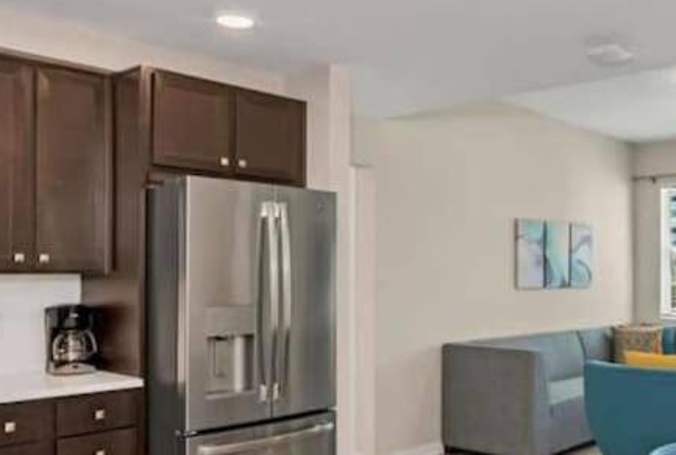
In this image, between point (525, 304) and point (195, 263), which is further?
point (525, 304)

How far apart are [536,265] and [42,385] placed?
419 cm

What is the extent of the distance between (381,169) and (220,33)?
6.61ft

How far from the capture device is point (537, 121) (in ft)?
21.8

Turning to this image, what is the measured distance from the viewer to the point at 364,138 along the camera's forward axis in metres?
5.47

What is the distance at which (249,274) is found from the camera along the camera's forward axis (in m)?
3.62

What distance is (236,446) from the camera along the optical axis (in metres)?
3.52

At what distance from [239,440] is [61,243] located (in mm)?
1141

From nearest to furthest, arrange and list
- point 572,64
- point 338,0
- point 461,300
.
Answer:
point 338,0 < point 572,64 < point 461,300

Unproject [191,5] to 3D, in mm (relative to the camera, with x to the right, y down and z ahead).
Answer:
(-551, -866, 3400)

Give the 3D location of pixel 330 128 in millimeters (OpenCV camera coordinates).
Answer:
(-16, -487, 4133)

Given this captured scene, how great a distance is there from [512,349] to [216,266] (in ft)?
8.33

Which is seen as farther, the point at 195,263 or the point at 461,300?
the point at 461,300

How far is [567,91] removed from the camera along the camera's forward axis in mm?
5649

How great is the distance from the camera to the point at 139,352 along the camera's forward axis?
3.65 metres

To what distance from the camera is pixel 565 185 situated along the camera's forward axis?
6.91 m

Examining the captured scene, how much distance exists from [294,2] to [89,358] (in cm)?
187

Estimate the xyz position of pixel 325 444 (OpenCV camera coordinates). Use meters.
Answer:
(-0.05, 1.06, 3.85)

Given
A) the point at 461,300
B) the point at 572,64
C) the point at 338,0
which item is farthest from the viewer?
the point at 461,300

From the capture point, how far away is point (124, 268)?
12.3 feet

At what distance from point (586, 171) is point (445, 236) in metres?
2.08

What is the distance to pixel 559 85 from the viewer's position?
451cm

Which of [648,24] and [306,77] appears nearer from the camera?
[648,24]
